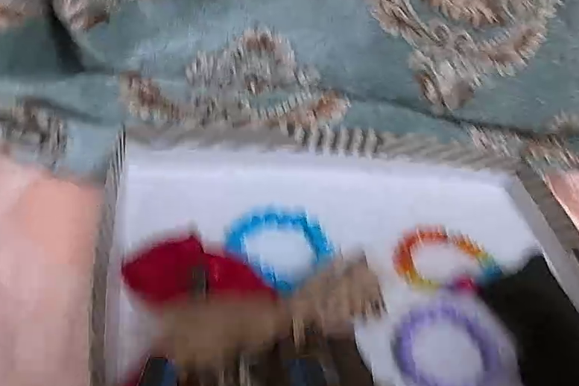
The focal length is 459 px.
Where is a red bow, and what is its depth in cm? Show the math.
Position in the image: (190, 273)
Opposite edges: (121, 277), (245, 263)
Size in the image = √((245 - 121)² + (277 - 263)²) = 125 px
Actual size ≈ 6.5 cm
Distance from the camera = focal length · actual size / size in the image = 459 · 6.5 / 125 = 23.9 cm
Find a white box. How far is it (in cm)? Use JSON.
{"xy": [309, 191], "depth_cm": 30.6}
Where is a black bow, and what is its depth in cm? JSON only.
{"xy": [547, 339], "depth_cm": 21.7}
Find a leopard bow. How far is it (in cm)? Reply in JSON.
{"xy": [272, 317], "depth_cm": 19.6}
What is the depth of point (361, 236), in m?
0.284
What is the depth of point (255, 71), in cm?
35.3
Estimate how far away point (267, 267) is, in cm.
25.7
